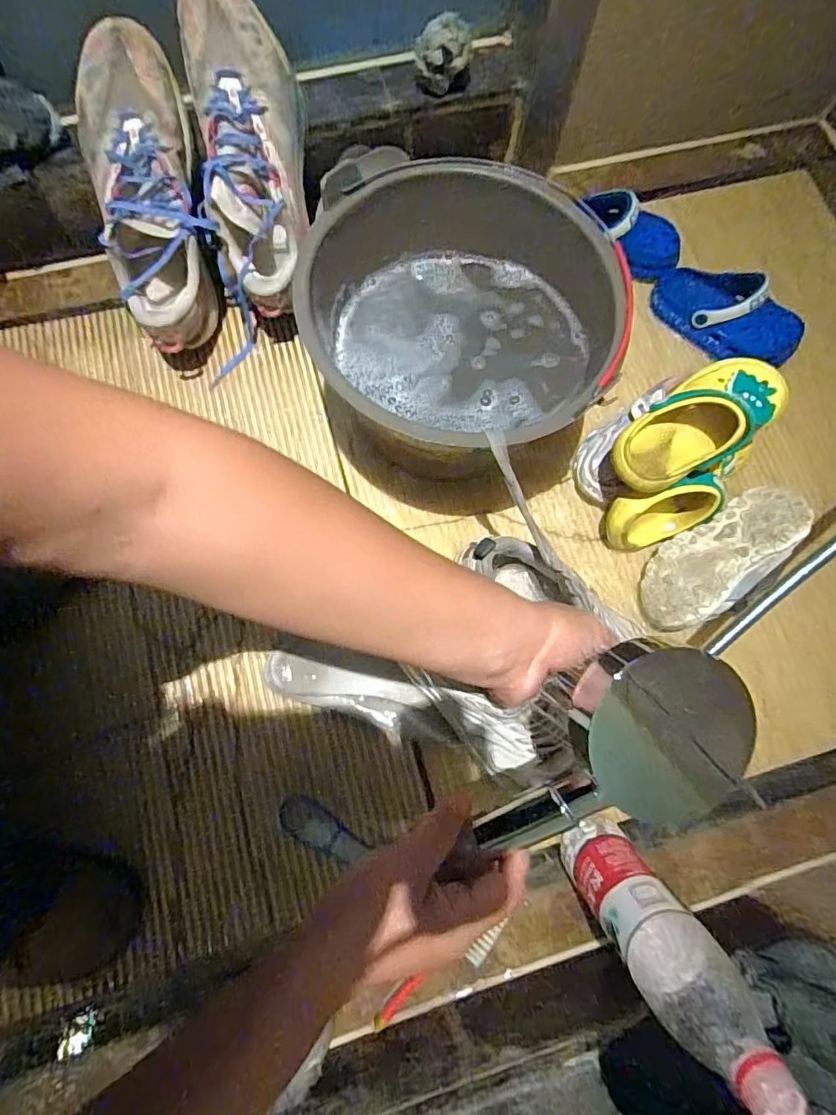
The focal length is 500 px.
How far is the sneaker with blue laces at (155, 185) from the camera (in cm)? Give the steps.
Edges: (111, 16), (178, 353)
True size ≈ 35.1 cm
Size in the image = √((178 − 111)² + (353 − 16)²) = 344 px
Depth = focal length × true size / size in the image = 500 × 35.1 / 344 = 51.0 cm
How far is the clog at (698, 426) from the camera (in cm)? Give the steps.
Edges: (625, 487), (775, 368)
True size ≈ 17.7 cm
Size in the image = √((775 − 625)² + (487 − 368)²) = 191 px
Depth = focal length × true size / size in the image = 500 × 17.7 / 191 = 46.3 cm
